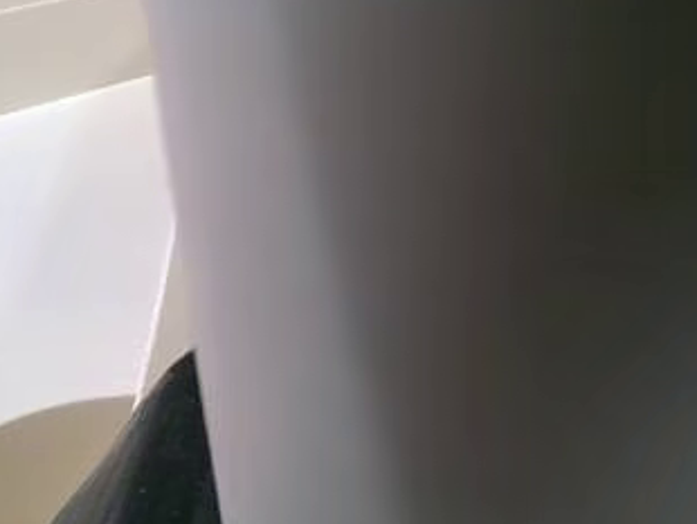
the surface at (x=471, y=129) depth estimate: 1.8 inches.
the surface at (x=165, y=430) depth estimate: 2.7 inches.
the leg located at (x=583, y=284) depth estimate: 1.9 inches.
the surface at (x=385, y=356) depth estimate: 2.1 inches.
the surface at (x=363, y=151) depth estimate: 1.9 inches.
